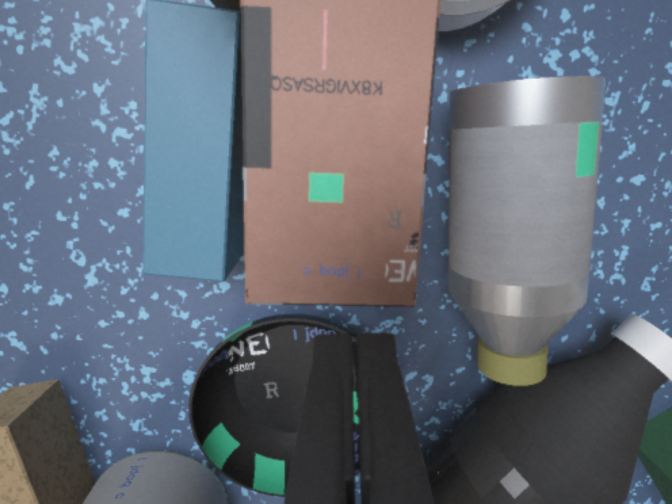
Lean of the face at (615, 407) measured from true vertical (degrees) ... 54
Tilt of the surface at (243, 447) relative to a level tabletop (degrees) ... 59
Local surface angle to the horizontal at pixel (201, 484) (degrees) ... 90
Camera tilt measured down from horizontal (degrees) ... 75
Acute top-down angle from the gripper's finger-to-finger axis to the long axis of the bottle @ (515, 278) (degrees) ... 88
